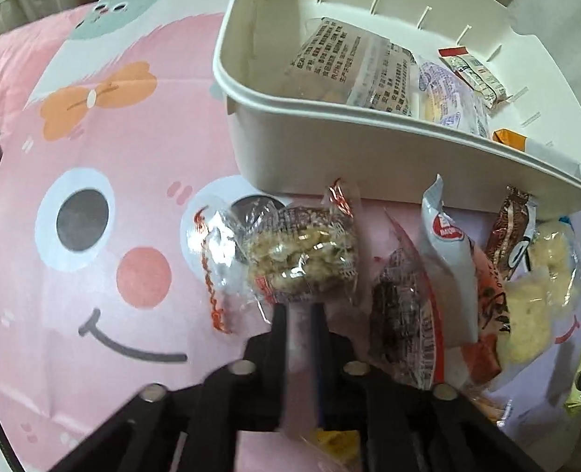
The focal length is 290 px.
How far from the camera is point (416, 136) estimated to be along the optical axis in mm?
93

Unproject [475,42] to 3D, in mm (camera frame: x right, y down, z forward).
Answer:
(233, -247, 245)

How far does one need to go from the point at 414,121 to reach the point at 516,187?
0.328 ft

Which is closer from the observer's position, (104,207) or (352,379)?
(352,379)

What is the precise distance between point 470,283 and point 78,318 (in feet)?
0.666

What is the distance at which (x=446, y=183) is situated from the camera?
13.6cm

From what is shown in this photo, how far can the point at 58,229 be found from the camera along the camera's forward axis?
141mm

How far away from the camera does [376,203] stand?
176 mm

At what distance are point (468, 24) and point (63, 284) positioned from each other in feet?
1.513

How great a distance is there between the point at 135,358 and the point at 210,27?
0.870 feet

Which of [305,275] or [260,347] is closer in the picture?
[260,347]

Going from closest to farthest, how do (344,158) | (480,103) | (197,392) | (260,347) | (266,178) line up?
(197,392)
(260,347)
(344,158)
(266,178)
(480,103)

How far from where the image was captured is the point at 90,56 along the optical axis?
6.97 inches

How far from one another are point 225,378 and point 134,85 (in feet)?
0.695

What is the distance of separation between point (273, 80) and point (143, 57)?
0.117 m

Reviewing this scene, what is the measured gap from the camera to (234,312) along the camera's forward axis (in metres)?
0.148

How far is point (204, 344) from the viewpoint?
14.1cm

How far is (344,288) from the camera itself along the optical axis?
4.96 inches

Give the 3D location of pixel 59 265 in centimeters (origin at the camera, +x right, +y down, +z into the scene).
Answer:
(-14.4, 1.8, 13.6)

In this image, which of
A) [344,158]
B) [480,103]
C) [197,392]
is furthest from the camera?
[480,103]

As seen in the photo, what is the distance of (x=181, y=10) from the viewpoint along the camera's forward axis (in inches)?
8.04

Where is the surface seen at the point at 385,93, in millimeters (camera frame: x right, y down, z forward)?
(54, -82, 144)

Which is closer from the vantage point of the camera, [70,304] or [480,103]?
[70,304]
